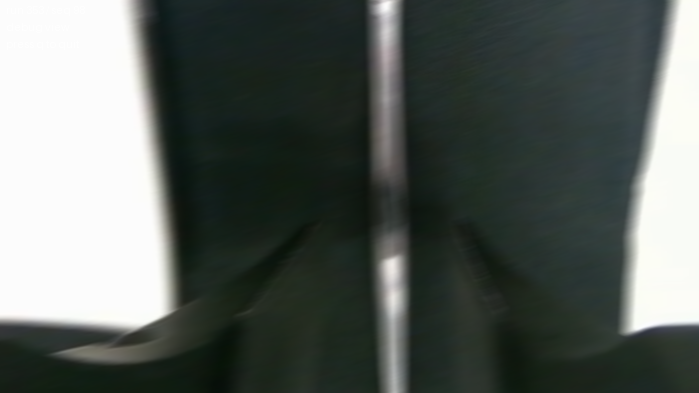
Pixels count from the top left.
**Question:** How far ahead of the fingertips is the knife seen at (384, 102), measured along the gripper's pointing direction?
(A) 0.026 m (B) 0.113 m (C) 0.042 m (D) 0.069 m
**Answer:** (A) 0.026 m

